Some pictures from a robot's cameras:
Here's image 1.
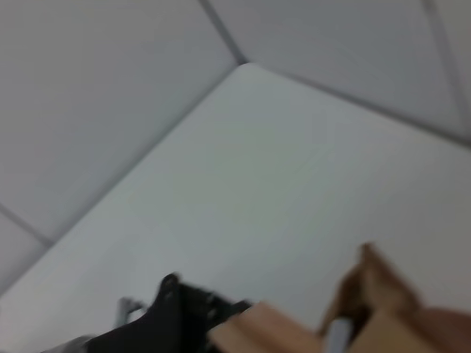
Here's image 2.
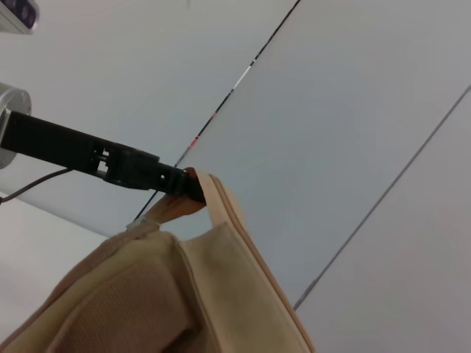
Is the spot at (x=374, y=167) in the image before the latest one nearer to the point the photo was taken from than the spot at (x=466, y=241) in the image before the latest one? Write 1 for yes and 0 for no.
0

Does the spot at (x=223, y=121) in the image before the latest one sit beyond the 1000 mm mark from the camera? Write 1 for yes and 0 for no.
0

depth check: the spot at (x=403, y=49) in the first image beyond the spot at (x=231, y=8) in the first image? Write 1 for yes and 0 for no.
0

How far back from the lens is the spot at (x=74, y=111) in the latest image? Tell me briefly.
Approximately 717 mm.

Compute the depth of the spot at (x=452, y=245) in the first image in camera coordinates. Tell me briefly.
That's 513 mm.

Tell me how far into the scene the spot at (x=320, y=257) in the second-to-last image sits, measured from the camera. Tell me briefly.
Somewhere near 574 mm.

